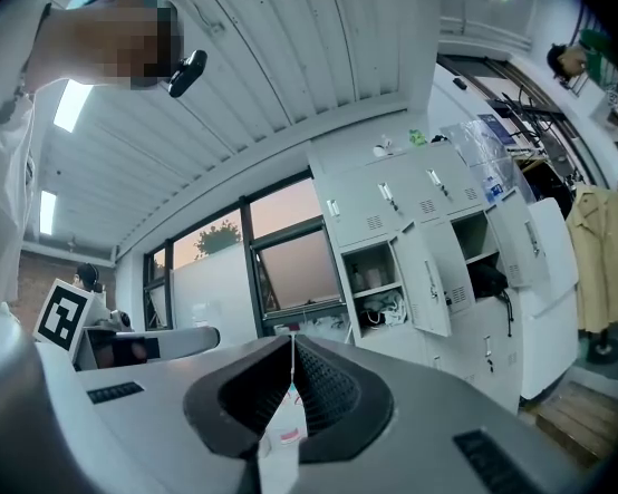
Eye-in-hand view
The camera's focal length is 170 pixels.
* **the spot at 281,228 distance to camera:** 1.8 m.
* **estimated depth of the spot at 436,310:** 0.5 m.
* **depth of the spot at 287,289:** 1.7 m.
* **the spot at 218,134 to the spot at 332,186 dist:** 1.4 m.
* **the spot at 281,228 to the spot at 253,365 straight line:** 1.8 m.
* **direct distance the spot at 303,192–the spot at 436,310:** 1.7 m.
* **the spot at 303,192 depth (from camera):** 1.9 m.
